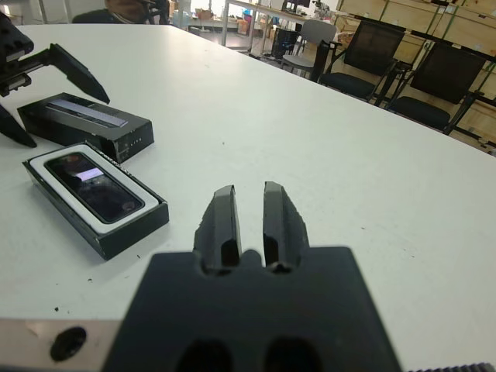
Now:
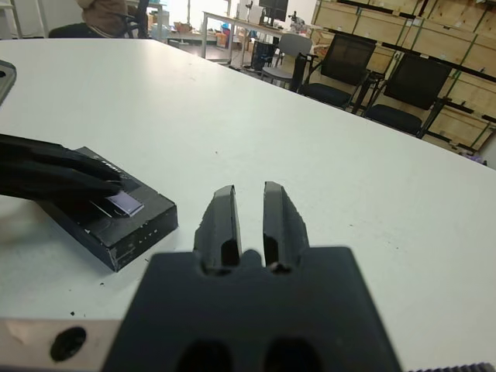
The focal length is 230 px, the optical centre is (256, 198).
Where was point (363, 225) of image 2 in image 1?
[376, 227]
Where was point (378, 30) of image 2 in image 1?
[408, 17]
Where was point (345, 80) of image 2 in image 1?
[369, 70]
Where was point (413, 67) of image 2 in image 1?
[444, 57]
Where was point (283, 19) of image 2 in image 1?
[306, 5]
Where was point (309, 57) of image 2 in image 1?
[332, 45]
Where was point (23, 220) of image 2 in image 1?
[20, 207]
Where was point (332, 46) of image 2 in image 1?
[358, 33]
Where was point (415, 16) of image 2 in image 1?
[449, 3]
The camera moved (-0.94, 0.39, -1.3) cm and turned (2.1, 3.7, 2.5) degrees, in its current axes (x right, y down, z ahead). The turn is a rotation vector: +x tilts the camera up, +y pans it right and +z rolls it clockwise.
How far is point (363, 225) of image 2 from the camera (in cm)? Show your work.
In image 1: (376, 227)
Lens distortion: small
With the camera's turn undone = (376, 227) rotated by (-2.1, -3.7, -2.5) degrees = (360, 230)
Shift in y = 230 - 225 = 5 px, too small to triangulate
Depth by eye ≈ 23.2 cm
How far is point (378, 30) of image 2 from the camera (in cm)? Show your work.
In image 1: (408, 17)
Lens distortion: small
With the camera's turn undone = (408, 17) rotated by (-2.1, -3.7, -2.5) degrees = (377, 31)
Shift in x = 377 - 378 = -1 px, too small to triangulate
Depth by eye ≈ 192.6 cm
